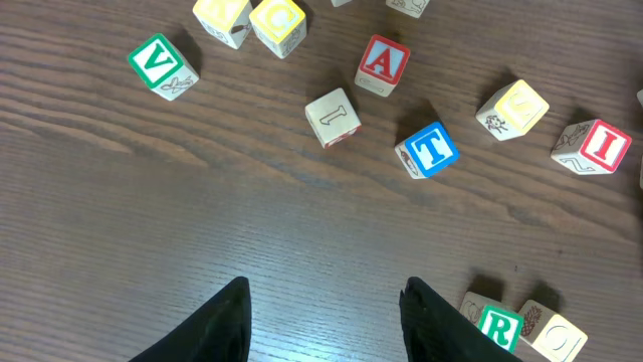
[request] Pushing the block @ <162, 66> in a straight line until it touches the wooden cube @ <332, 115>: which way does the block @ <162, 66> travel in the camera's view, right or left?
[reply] right
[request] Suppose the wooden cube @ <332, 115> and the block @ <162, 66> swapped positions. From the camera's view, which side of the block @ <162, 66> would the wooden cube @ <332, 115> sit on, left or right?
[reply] left
